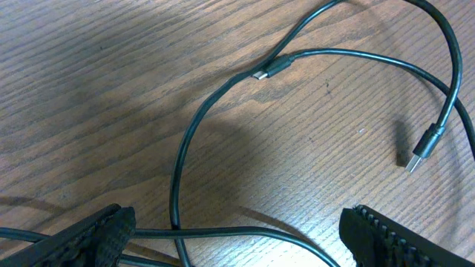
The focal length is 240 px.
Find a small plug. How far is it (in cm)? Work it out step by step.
Position in the image: (423, 150)
Edge pixels: (409, 171), (438, 126)
Apparent span = sqrt((438 - 409)**2 + (171 - 126)**2) = 54 px
True span ~ 3.5 cm
Distance from the camera = focal length * true span / apparent span = 240 * 3.5 / 54 = 15.6 cm
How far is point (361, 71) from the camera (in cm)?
18.5
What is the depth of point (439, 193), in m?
0.170
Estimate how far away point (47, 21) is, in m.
0.168
